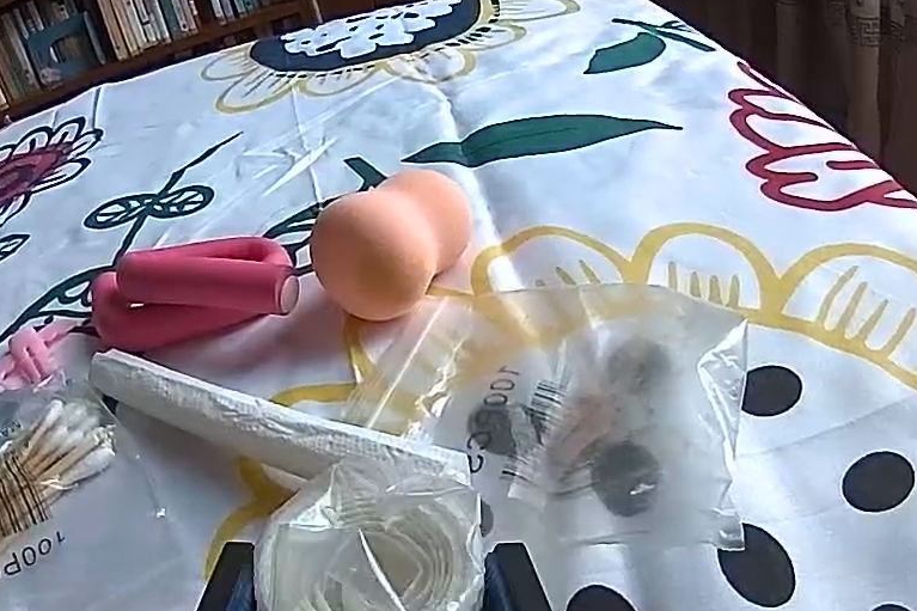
From end to end, how long is the peach makeup sponge, in inches?

2.0 inches.

quick check: the folded pink foam tube or the long white paper-wrapped roll closer to cam?

The long white paper-wrapped roll is nearer.

Judging by the image, how wide do you think the folded pink foam tube is, in inches?

Something like 1.3 inches.

Can the hand, opened 1 inch, get around the peach makeup sponge? Yes or no?

No

How far off is the long white paper-wrapped roll at column 257, row 420 from the peach makeup sponge at column 390, row 244, in inches?

They're about 2.4 inches apart.

